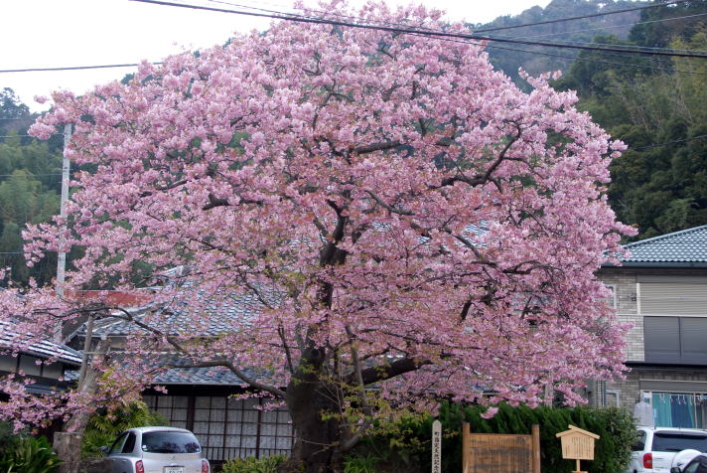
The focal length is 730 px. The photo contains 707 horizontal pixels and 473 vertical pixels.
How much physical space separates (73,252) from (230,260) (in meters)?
25.9

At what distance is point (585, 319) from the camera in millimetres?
12611

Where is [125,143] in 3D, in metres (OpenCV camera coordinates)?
(-3.36, -1.37, 10.72)

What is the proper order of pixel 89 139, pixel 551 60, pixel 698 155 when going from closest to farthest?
pixel 89 139, pixel 698 155, pixel 551 60

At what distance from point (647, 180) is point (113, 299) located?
30133 millimetres

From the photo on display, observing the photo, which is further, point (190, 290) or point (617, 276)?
point (617, 276)

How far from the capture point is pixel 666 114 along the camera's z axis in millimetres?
41273

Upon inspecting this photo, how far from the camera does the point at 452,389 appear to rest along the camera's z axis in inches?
479

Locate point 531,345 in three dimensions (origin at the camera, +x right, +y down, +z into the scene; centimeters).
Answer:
(266, 162, 1085)

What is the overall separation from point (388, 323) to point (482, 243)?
87.3 inches

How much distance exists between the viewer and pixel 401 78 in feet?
39.6

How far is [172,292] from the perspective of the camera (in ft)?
43.2

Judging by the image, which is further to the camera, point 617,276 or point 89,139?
point 617,276

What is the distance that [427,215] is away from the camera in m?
10.9

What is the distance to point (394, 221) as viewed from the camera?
35.7 feet

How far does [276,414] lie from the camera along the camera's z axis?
18.9 meters

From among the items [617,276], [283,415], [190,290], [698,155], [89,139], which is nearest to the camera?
[89,139]

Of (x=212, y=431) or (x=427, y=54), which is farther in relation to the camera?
(x=212, y=431)

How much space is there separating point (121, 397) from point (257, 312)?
2637 millimetres

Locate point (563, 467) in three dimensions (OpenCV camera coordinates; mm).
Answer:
(3911, 4299, 13521)

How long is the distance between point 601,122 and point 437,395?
3391 centimetres

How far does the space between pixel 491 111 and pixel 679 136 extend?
28641mm

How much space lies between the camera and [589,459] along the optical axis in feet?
40.2
